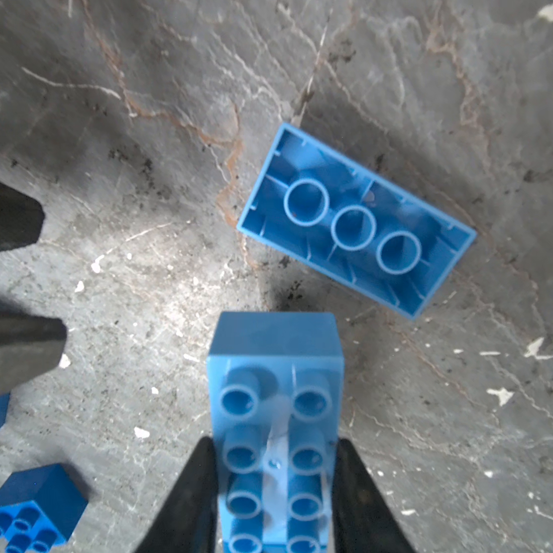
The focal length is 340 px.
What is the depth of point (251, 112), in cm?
11.0
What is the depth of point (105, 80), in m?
0.109
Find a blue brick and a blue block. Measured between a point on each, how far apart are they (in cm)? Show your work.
Blue brick: pixel (323, 208), depth ≈ 9.9 cm
Blue block: pixel (276, 363), depth ≈ 8.4 cm
Difference in the image plane ≈ 4.0 cm
Depth difference = 9.9 − 8.4 = 1.5 cm
Total distance = √(difference in the image plane² + depth difference²) = √(4.0² + 1.5²) = 4.3 cm
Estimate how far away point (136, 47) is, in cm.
10.5
